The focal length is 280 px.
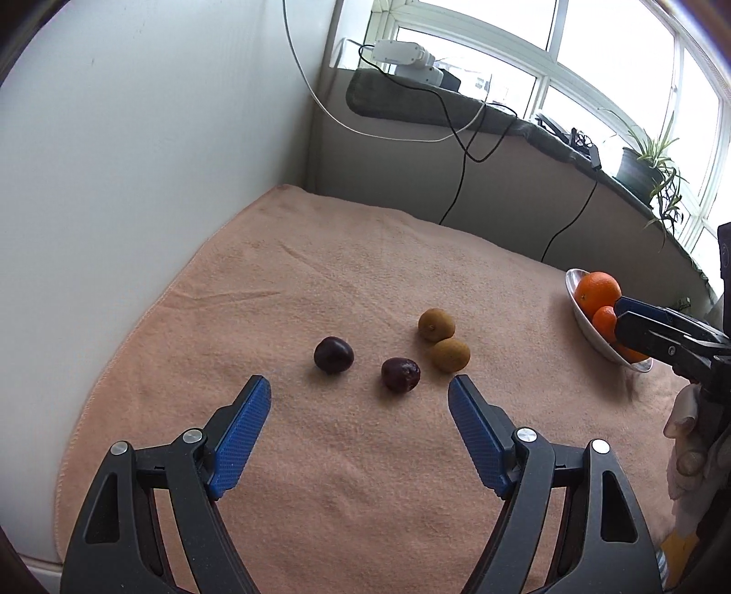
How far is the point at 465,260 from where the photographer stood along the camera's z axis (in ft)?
0.997

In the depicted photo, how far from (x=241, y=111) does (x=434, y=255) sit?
0.251 m

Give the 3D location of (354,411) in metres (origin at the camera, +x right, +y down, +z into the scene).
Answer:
(-0.003, 0.062, 0.155)

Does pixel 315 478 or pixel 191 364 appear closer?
pixel 315 478

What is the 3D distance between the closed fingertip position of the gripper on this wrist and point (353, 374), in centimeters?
4.5

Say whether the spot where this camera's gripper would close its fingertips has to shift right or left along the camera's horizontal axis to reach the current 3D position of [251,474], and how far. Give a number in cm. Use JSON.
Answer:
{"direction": "left", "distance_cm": 5.4}

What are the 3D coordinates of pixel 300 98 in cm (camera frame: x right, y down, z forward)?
(-8.6, -29.7, 32.1)

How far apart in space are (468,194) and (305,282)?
1.210 ft

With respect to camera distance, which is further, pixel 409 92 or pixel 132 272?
pixel 409 92

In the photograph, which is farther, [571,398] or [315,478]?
[571,398]

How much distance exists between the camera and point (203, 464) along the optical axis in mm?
62

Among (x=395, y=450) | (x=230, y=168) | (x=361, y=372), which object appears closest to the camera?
(x=395, y=450)

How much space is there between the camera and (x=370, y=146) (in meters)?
0.430

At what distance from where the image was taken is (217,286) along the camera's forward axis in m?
0.203

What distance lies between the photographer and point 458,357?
181mm

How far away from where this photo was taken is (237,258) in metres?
0.231

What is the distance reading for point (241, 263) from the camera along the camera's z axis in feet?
0.748

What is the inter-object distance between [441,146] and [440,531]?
0.495 meters

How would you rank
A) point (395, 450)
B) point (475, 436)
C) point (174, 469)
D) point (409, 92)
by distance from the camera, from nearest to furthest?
point (174, 469)
point (475, 436)
point (395, 450)
point (409, 92)

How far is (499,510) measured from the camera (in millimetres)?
116

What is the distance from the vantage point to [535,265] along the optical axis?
35.1 cm

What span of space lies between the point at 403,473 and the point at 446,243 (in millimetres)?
266

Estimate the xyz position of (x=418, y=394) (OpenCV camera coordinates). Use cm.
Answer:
(3.8, 5.8, 17.3)

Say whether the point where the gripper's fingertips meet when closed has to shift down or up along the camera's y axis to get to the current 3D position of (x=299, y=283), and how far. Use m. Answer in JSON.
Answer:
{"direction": "up", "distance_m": 0.051}

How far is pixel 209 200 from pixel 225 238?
0.043 m

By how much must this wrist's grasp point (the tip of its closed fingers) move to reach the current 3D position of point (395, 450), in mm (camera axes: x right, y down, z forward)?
(20, 47, 11)

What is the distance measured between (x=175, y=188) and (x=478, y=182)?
1.495 ft
